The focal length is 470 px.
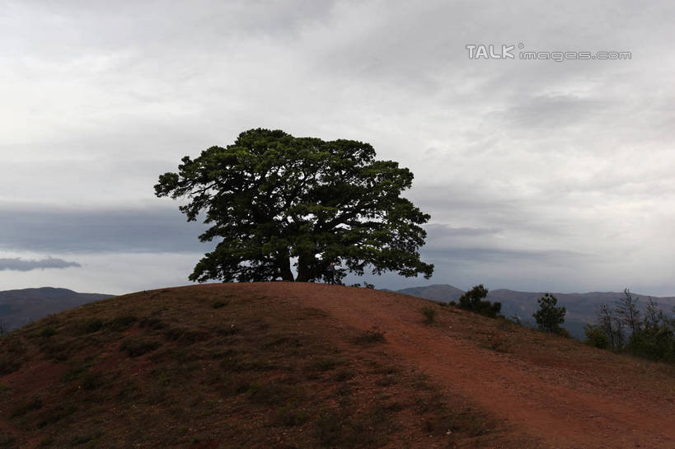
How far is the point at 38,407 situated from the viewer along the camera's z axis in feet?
51.5

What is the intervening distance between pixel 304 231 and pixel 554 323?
16.7m

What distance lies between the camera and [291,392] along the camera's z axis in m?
12.6

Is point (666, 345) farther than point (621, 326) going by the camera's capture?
No

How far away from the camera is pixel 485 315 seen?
23.9 meters

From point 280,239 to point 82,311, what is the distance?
1127 centimetres

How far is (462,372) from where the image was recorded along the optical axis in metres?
13.2

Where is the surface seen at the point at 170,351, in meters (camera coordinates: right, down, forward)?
(-6.01, 4.56, 16.89)

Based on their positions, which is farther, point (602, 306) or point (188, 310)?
point (602, 306)

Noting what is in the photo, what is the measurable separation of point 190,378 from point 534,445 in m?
10.4

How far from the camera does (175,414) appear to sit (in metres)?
12.9

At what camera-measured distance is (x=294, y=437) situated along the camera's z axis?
10469 mm

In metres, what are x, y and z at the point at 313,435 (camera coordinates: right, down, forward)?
(-0.53, 4.66, 10.38)

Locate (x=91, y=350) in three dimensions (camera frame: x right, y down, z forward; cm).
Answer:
(-981, 502, 1872)

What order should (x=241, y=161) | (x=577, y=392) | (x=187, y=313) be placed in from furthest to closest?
(x=241, y=161) → (x=187, y=313) → (x=577, y=392)

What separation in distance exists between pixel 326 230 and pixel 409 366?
59.8 ft

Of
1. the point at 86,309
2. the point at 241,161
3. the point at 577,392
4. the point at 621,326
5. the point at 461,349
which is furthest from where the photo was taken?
the point at 621,326

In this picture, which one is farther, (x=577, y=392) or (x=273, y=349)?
(x=273, y=349)

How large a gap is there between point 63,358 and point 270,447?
41.0ft

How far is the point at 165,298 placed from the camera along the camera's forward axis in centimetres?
2312

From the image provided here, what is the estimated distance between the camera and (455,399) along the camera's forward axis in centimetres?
1105

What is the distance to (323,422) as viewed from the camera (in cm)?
1066

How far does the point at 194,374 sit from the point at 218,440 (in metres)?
4.38
